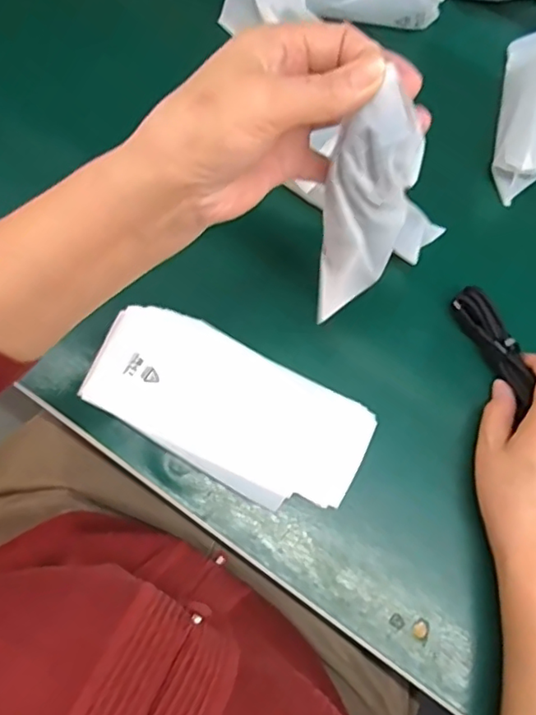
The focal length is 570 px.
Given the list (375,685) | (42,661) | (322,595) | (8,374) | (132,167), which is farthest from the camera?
(375,685)

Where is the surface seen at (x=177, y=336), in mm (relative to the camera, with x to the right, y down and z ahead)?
(-67, -16, 425)

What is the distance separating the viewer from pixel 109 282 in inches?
11.45

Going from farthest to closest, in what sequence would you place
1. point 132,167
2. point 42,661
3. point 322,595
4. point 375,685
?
point 375,685, point 322,595, point 132,167, point 42,661

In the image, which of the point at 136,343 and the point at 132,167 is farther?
the point at 136,343

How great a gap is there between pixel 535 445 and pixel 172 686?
0.260 metres

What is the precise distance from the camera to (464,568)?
1.280 feet

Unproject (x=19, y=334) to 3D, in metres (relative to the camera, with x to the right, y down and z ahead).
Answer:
(-0.126, -0.012, 0.291)

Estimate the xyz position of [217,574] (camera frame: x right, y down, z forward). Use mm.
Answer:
(-35, 151, 397)

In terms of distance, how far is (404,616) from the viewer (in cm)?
38.5

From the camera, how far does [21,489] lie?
48.5 centimetres

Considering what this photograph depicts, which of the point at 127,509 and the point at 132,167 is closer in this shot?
the point at 132,167

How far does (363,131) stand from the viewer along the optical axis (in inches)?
10.32

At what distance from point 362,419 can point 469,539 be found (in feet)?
0.358

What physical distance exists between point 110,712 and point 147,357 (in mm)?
240

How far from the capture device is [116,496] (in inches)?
18.09

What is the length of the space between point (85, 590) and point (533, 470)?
0.274 metres

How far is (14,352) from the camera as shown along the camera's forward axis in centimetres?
30.1

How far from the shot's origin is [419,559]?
397 mm

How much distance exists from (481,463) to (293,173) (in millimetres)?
231

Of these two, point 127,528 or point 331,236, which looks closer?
point 331,236

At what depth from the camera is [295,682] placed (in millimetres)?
264

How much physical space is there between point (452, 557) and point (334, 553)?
3.20 inches
